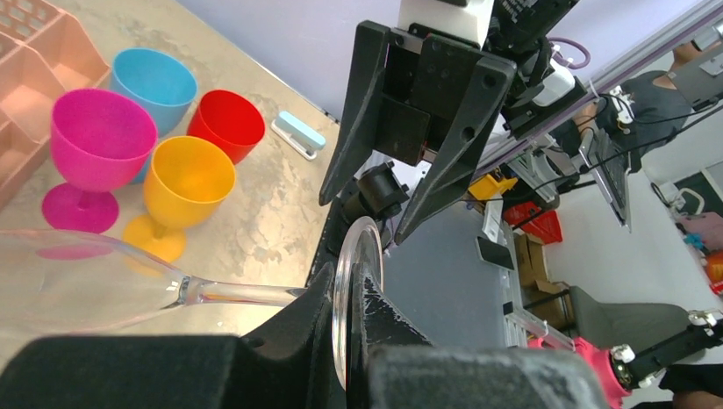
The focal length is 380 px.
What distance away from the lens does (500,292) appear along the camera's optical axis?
934mm

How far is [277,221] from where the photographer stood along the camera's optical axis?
632 millimetres

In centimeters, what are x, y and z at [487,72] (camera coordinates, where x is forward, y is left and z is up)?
(22.0, -7.4, 7.8)

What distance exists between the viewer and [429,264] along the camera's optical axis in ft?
2.67

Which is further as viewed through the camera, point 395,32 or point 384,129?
point 384,129

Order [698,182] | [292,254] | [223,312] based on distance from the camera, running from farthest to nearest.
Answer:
1. [698,182]
2. [292,254]
3. [223,312]

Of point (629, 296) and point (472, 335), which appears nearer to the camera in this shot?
point (472, 335)

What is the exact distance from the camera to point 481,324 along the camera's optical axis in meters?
0.82

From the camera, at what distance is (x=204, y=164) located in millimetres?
438

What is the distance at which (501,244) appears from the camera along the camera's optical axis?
41.29 inches

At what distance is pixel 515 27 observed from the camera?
0.902 ft

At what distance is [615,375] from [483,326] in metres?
0.39

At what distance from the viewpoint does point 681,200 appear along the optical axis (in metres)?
2.53

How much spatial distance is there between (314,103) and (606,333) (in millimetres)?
2230

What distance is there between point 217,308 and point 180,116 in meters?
0.25

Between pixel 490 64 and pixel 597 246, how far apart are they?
9.824 feet

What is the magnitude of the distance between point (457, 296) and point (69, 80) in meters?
0.78

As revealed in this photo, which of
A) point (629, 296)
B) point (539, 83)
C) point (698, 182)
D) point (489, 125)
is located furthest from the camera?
point (698, 182)

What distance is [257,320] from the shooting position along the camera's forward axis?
1.726 ft

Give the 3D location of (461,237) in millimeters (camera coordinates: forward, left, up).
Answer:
(948, -252, -83)

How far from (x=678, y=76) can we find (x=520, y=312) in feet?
1.95

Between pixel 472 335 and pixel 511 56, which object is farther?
pixel 472 335

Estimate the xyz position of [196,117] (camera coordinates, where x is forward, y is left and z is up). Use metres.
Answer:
(0.435, 0.190, 0.100)
